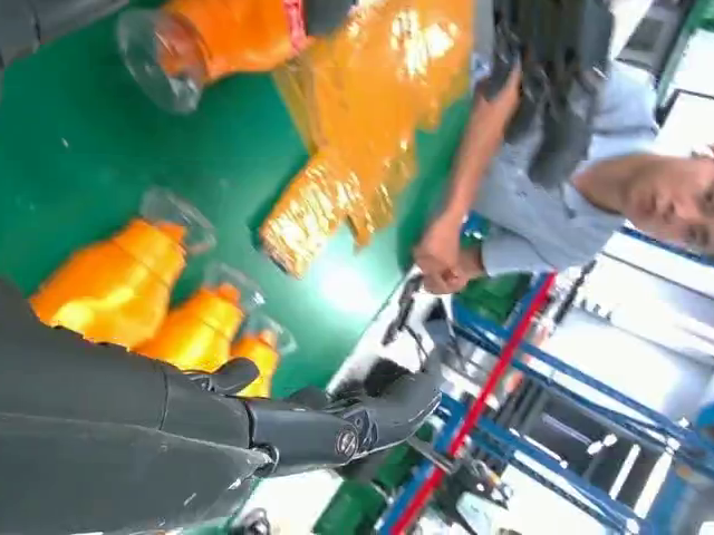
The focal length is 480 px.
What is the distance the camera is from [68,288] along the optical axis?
0.937 feet

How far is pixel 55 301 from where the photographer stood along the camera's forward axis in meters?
0.281

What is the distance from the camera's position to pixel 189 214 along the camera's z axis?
361mm

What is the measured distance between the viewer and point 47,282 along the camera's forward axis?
12.37 inches

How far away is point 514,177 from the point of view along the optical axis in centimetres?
87.0
